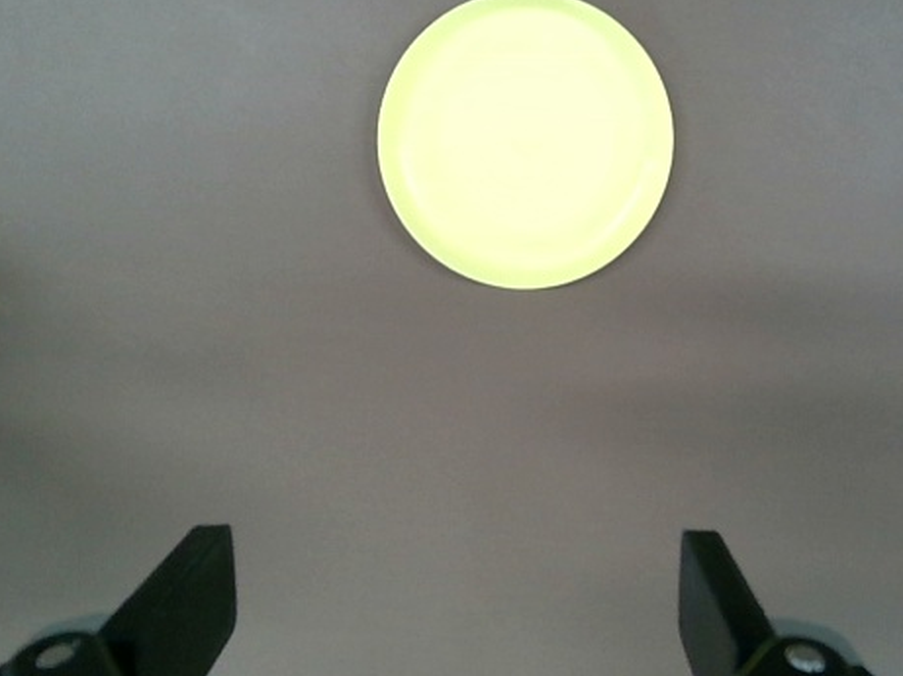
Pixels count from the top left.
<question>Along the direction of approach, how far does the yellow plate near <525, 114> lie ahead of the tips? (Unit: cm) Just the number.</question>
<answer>33.8</answer>
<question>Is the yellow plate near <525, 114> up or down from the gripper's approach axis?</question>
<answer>up</answer>
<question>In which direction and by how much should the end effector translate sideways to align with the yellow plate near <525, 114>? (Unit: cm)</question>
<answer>2.0 to the right</answer>
